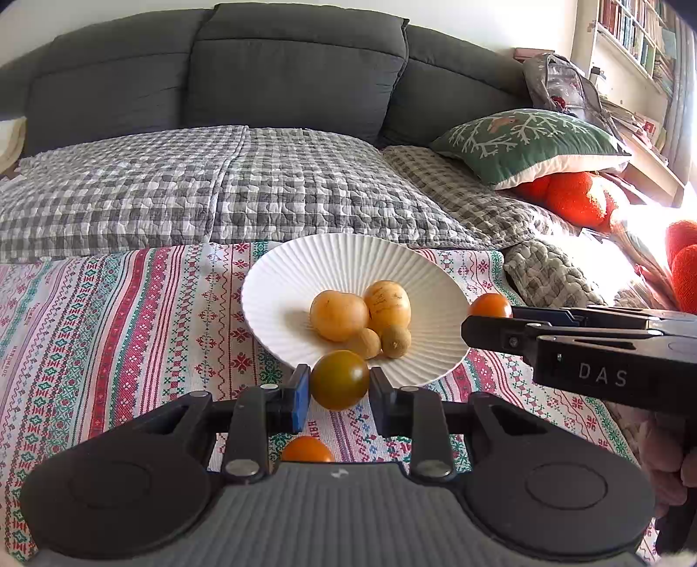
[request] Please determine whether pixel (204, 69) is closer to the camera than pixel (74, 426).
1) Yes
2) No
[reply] 2
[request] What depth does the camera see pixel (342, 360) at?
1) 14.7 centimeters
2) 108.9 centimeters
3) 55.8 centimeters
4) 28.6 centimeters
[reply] 1
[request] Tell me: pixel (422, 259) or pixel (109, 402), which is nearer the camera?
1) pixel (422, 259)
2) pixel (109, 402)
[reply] 2
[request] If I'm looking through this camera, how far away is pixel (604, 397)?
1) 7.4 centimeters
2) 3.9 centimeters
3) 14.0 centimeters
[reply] 1
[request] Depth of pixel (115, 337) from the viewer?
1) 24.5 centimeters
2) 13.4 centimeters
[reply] 1
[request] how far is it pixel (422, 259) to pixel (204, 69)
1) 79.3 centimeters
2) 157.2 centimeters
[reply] 1
